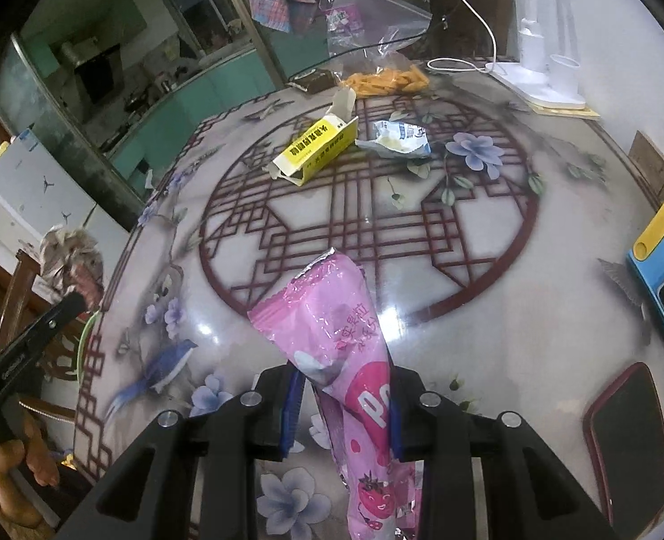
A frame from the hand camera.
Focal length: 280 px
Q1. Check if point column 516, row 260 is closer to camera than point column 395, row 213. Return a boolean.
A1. True

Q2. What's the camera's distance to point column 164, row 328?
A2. 27.9 cm

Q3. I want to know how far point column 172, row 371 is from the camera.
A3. 24.3 cm

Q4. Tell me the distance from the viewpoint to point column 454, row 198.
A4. 24.8 cm

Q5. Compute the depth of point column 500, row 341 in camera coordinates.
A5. 16.9 cm

